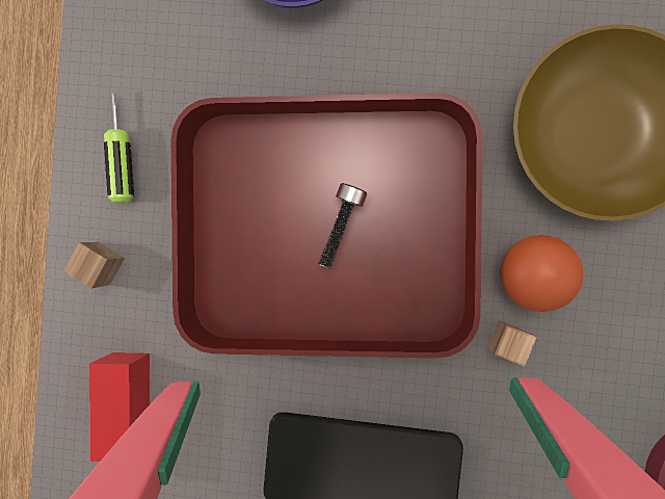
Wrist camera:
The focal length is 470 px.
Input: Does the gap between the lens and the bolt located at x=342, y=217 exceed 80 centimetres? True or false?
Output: false
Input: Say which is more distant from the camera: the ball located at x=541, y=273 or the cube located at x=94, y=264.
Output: the cube
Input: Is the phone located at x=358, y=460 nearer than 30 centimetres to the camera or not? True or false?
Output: false
